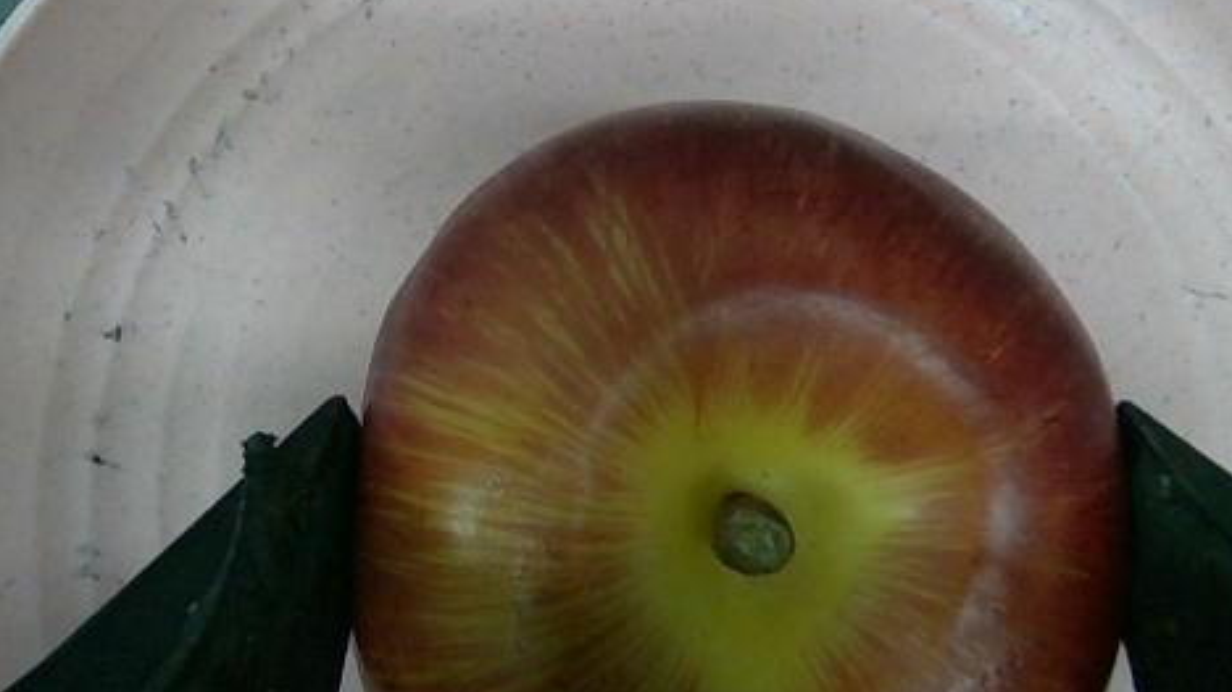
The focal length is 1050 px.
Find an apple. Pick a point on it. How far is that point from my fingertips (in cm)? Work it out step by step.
Where the fingertips would meet: pixel (731, 443), depth ~ 10.2 cm
Apple: pixel (741, 538), depth ~ 8.2 cm
Ahead = object depth - fingertip depth = 8.2 - 10.2 = -2.0 cm
Right of the fingertips ~ -0.1 cm
Down from the fingertips ~ 0.4 cm
Straight-line distance = sqrt(ahead**2 + right**2 + down**2) = sqrt((-2.0)**2 + (-0.1)**2 + 0.4**2) = 2.0 cm
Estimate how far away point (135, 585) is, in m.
0.073
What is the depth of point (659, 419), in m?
0.084
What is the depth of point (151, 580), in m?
0.074
